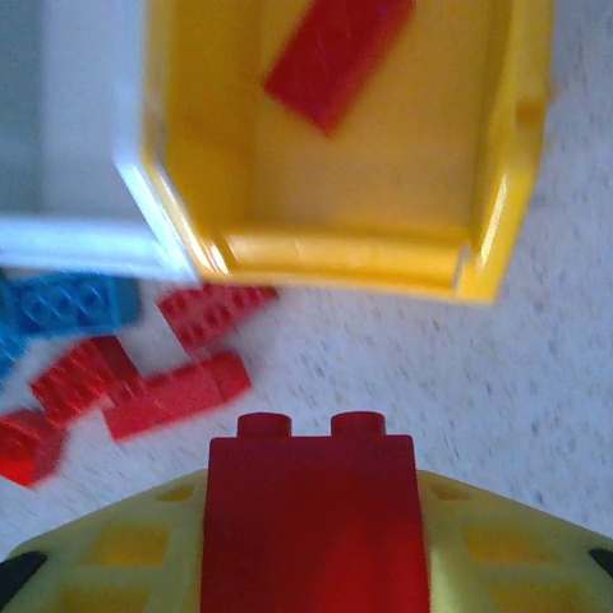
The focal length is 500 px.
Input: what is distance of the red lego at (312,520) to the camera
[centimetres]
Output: About 7.3 centimetres.
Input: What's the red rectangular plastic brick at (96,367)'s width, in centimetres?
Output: About 2.9 centimetres.
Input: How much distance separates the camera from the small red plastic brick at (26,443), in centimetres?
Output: Its depth is about 26.0 centimetres.
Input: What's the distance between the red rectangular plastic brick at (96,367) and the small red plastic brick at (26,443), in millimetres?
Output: It comes to 61 millimetres.
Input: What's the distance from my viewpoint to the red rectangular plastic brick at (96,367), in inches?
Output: Roughly 9.7 inches from the viewpoint.
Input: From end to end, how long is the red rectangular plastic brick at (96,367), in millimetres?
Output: Best guess, 51 millimetres.
